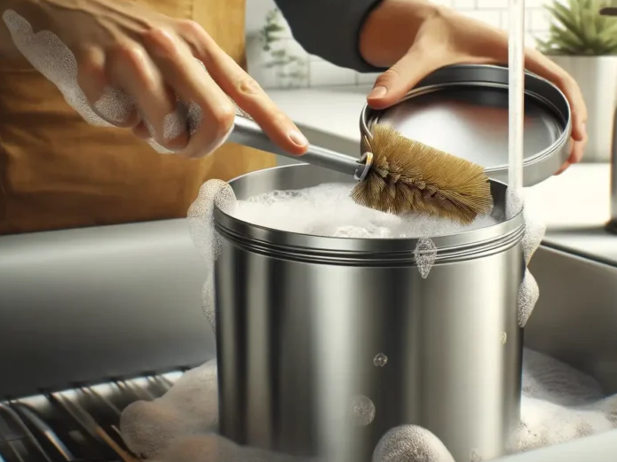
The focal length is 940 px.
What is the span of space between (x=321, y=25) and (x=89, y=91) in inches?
17.2

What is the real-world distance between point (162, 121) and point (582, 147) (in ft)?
1.16

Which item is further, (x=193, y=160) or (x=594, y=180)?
(x=594, y=180)

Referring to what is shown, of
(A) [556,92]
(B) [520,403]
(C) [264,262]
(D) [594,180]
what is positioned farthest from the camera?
(D) [594,180]

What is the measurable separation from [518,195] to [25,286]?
0.47 meters

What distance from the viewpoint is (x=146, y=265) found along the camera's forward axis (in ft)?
2.93

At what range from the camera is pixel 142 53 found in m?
0.63

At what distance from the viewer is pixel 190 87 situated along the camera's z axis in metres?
0.61

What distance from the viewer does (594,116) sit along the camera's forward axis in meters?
1.31

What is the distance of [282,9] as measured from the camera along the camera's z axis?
1.15m

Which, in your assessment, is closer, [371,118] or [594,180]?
[371,118]

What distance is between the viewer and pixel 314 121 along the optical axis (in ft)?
4.60

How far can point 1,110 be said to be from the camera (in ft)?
3.08

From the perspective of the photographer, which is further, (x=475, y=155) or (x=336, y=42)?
(x=336, y=42)

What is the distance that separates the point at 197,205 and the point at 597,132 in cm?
81

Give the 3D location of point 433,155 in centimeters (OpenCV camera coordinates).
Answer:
(8, -5, 59)

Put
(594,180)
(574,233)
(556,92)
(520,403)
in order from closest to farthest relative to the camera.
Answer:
(520,403) → (556,92) → (574,233) → (594,180)

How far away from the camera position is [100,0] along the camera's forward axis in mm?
682

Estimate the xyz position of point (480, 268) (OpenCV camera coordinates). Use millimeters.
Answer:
(95, 21, 514)

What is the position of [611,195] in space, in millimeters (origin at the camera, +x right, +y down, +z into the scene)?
(295, -35, 904)

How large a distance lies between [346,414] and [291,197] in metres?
0.23

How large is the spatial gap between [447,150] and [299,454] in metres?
0.30

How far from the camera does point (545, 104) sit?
2.52ft
